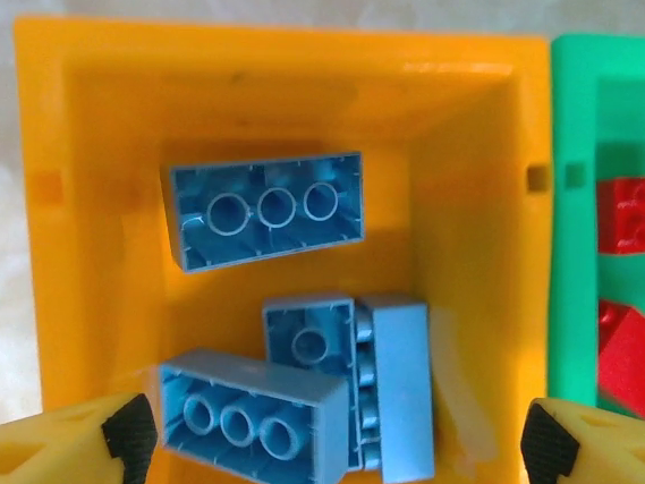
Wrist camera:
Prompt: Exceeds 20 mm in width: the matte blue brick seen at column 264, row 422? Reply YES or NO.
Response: YES

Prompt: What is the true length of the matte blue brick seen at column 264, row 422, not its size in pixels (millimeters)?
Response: 62

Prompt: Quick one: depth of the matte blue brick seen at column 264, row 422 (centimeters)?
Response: 13.0

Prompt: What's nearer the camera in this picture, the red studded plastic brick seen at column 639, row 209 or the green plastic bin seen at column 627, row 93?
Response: green plastic bin

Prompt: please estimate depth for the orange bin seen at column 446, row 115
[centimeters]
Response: 13.7

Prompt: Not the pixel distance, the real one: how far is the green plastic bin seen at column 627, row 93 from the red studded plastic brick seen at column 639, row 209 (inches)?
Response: 2.8

